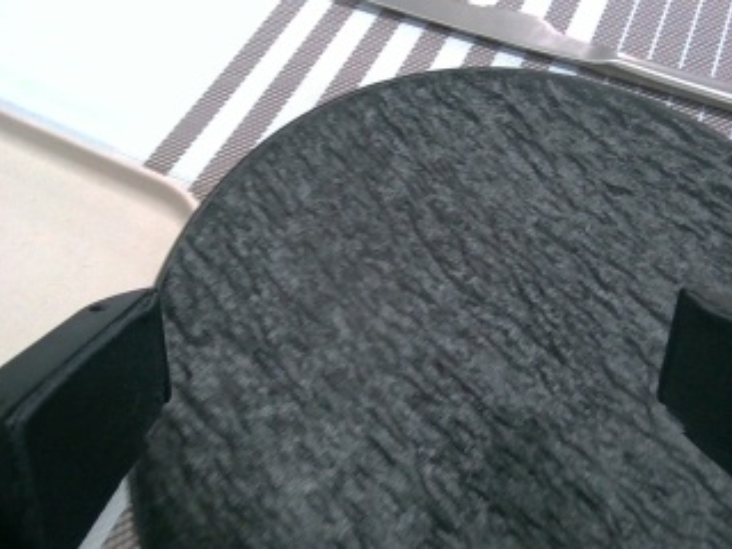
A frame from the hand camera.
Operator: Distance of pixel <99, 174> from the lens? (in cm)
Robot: 18.4 centimeters
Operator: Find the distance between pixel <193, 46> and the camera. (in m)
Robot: 0.218 meters
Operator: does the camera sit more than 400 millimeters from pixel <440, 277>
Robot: No
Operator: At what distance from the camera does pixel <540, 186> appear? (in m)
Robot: 0.166 meters
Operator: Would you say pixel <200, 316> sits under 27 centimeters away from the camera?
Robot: Yes
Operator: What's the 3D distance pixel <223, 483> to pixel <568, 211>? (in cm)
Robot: 13.1 centimeters
